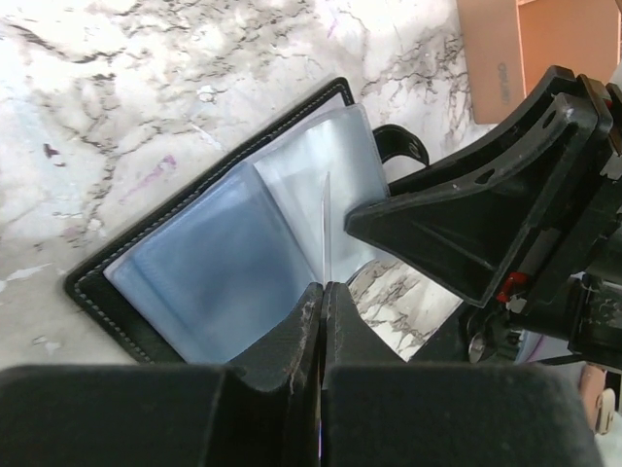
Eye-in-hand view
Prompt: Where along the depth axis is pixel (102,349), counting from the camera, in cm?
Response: 16.2 cm

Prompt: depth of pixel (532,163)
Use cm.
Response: 16.1 cm

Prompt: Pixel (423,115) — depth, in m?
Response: 0.282 m

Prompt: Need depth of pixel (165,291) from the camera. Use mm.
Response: 170 mm

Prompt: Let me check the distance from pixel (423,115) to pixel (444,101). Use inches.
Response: 1.2 in

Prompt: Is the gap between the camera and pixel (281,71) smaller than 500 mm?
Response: yep

